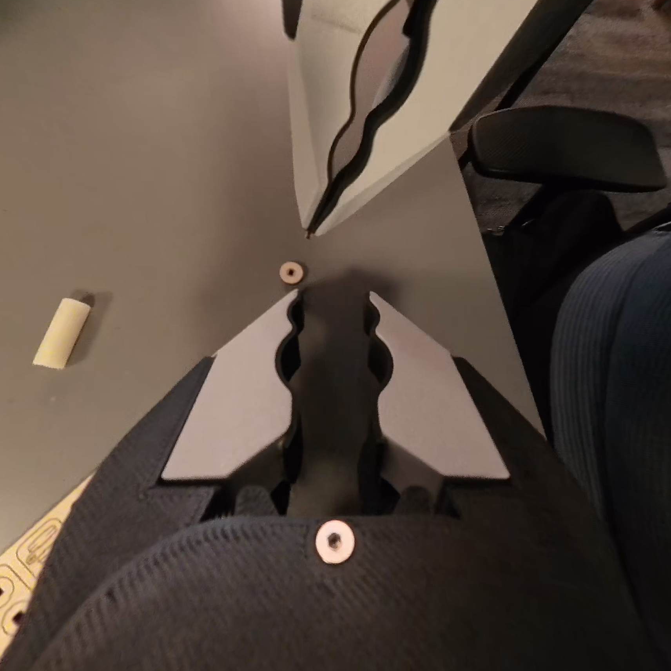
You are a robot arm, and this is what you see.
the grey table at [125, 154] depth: 6.1 inches
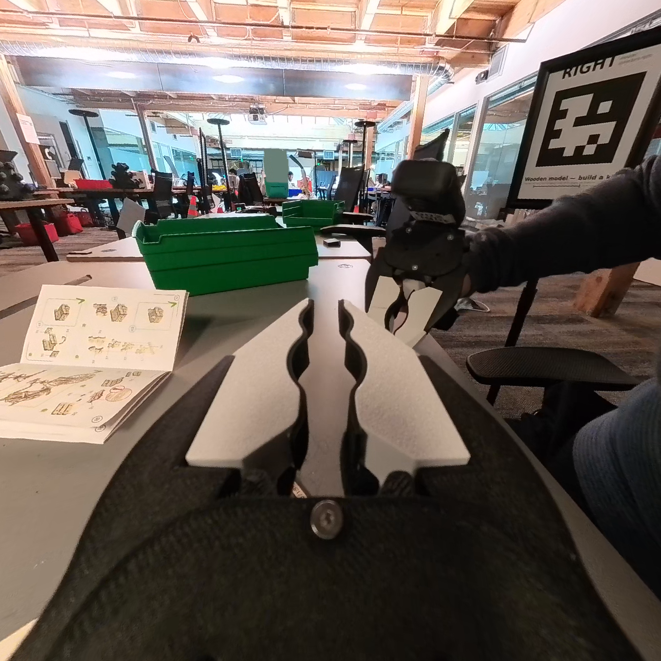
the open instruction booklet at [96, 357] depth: 11.2 inches
